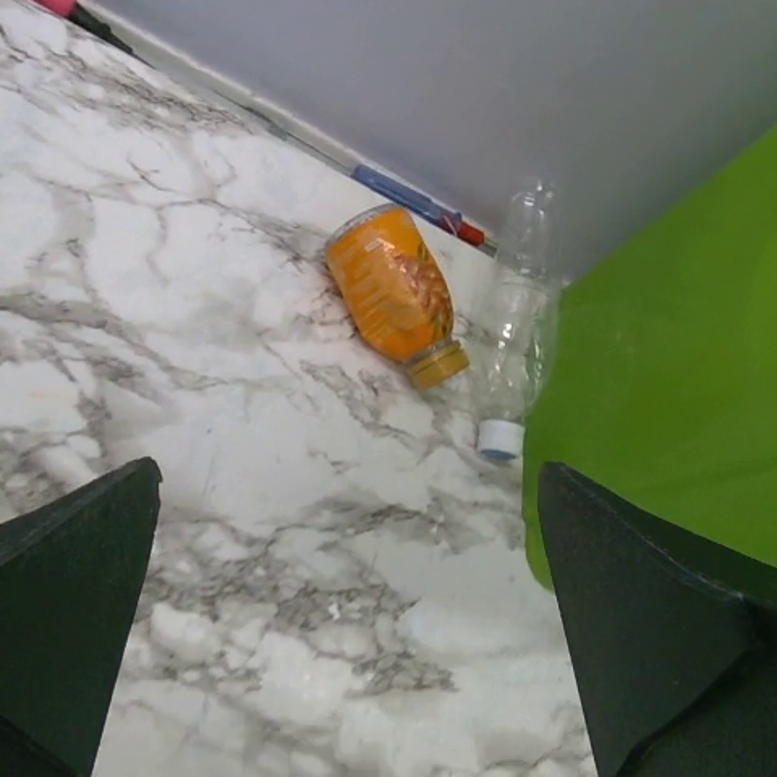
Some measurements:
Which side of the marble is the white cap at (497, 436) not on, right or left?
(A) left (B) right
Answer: A
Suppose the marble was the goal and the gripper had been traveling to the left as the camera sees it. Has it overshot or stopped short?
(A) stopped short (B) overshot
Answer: A
